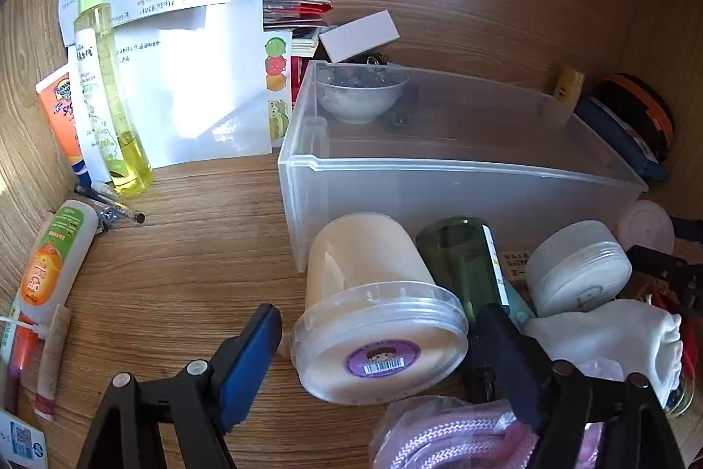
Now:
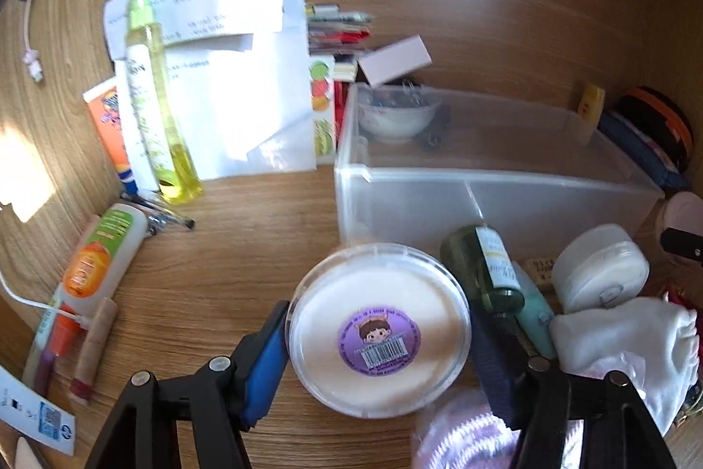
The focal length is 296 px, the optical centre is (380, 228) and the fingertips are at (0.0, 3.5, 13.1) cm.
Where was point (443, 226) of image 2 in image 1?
[406, 219]
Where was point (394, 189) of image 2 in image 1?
[349, 179]
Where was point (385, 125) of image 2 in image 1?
[346, 104]
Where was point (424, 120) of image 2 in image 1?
[389, 99]
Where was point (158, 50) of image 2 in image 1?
[106, 32]
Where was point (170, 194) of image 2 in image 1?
[121, 186]
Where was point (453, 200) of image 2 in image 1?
[417, 190]
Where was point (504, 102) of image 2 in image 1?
[476, 82]
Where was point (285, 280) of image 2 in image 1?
[236, 278]
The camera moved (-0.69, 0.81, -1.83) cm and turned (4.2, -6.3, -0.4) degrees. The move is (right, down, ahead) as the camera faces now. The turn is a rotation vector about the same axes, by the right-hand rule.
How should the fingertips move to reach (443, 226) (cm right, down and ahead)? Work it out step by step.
Same point in image 1: (406, 219)
Lens distortion: small
Without the rotation = (406, 219) rotated by (-4.2, 6.3, 0.4) degrees = (439, 241)
Disparity in y = 241 − 226 = 15 px
Pixels from centre = 241 − 228 = 13 px
Depth = (focal length × move down − pixels from centre × move ahead) / disparity = (296 × 0.81 − 13 × (-1.83)) / 15 = (239.76 − (-23.79)) / 15 = 263.55 / 15 = 17.6 cm
Right of the camera = (x − centre x) × depth / focal length = (443 − 380) × 17.6 / 296 = 3.7 cm
Down from the camera = (y − centre y) × depth / focal length = (226 − 228) × 17.6 / 296 = -0.1 cm
From the fingertips = (right, down, depth) − fingertips = (3.7, -0.1, 17.6) − (0.0, 3.5, 13.1) = (3.7, -3.6, 4.5) cm
Is that point where the fingertips would close? no
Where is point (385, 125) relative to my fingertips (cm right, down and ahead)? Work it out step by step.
Same point in image 1: (346, 104)
Lens distortion: small
Without the rotation = (346, 104) rotated by (-4.2, 6.3, 0.4) degrees = (380, 129)
Disparity in x = 380 − 385 = -5 px, too small to triangulate
Depth by eye ≈ 28.9 cm
Right of the camera ≈ 0.5 cm
Down from the camera ≈ -10.5 cm
From the fingertips = (right, down, depth) − fingertips = (0.5, -10.5, 28.9) − (0.0, 3.5, 13.1) = (0.5, -14.0, 15.8) cm
Is that point where the fingertips would close? no
